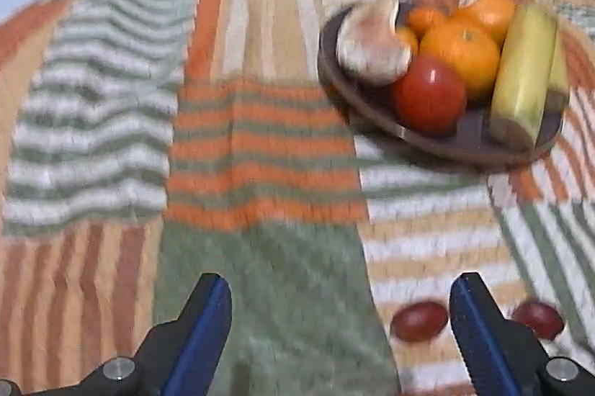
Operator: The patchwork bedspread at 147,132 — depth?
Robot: 25.0cm
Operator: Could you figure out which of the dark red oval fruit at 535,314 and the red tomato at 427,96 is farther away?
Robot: the red tomato
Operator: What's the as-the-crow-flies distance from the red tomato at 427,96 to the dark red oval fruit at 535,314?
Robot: 13.9cm
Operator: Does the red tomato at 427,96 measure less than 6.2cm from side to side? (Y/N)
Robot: Y
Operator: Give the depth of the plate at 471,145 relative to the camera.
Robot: 28.6cm
